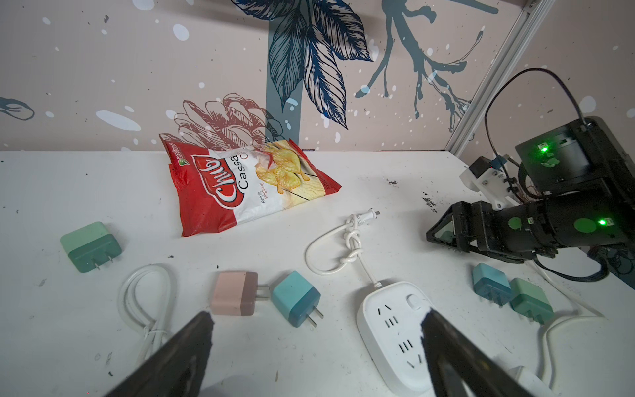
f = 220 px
Determine where the white power strip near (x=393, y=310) lies with respect to the gripper's fingertips, reporting x, y, z in centimeters with camera axes x right, y down, z forward. (9.3, 8.0, 17.2)
